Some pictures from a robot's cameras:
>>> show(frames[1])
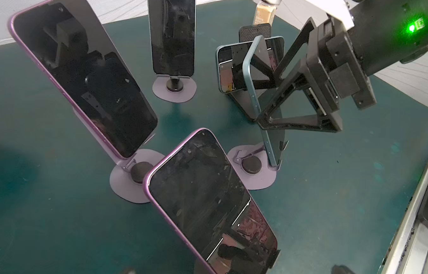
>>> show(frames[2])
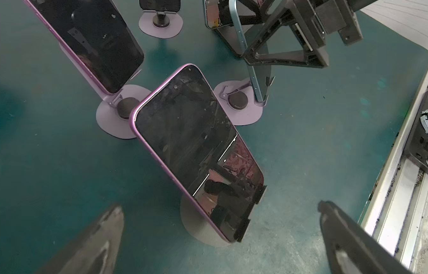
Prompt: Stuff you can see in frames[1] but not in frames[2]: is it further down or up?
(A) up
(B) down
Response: A

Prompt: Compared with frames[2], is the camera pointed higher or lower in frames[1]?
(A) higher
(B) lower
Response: A

